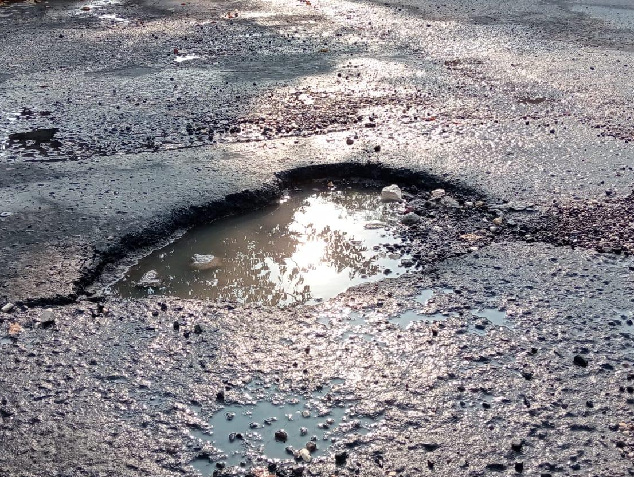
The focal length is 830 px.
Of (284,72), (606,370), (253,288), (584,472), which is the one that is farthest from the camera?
(284,72)

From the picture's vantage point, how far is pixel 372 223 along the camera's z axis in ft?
13.0

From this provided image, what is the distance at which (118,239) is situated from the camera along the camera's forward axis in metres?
3.68

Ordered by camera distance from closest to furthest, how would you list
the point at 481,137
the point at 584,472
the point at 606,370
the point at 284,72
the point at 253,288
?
the point at 584,472
the point at 606,370
the point at 253,288
the point at 481,137
the point at 284,72

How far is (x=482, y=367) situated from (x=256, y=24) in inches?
243

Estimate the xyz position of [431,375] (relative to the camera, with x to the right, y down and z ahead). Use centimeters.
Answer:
(38, 45, 272)

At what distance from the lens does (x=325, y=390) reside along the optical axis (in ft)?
8.69

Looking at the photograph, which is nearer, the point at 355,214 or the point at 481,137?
the point at 355,214

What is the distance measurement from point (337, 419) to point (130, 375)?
71 cm

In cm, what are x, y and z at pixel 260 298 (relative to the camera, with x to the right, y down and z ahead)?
(-23, 24, 335)

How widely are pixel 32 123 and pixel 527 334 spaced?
3.54 metres

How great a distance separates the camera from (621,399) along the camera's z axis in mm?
2583

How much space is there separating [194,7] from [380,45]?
9.01 feet

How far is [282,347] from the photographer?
289cm

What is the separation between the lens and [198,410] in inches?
101

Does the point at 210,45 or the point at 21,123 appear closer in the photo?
the point at 21,123

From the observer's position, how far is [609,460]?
232 cm

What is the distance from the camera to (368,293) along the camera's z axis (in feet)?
10.7

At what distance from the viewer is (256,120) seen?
5.27 m

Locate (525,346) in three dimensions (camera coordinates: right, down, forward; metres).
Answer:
(0.72, 0.38, 2.88)

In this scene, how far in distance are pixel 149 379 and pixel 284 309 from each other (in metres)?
0.66

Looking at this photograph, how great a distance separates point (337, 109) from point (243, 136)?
796 millimetres

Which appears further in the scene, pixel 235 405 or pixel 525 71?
pixel 525 71
